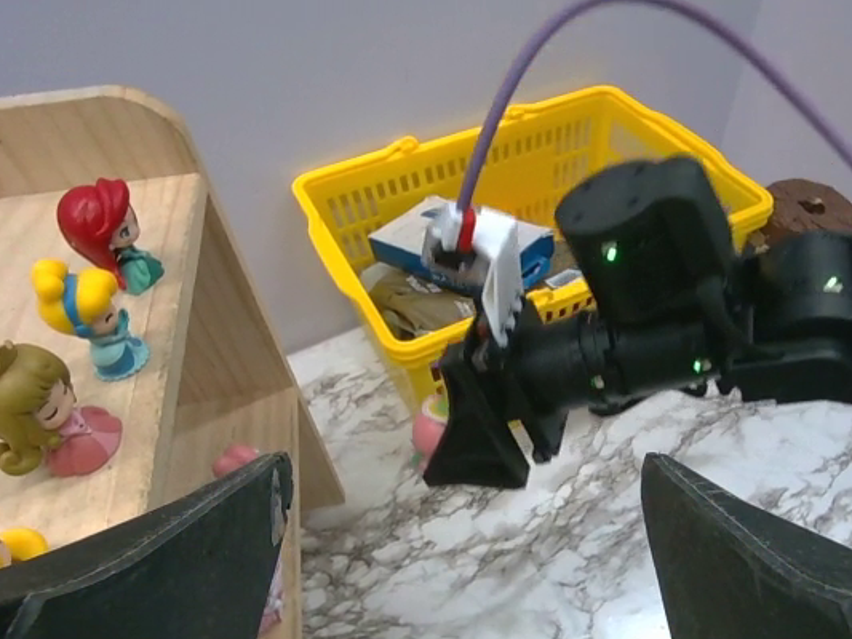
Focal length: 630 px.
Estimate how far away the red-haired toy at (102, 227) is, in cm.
29.1
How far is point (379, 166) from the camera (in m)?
0.74
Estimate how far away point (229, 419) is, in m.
0.53
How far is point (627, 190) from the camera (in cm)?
28.0
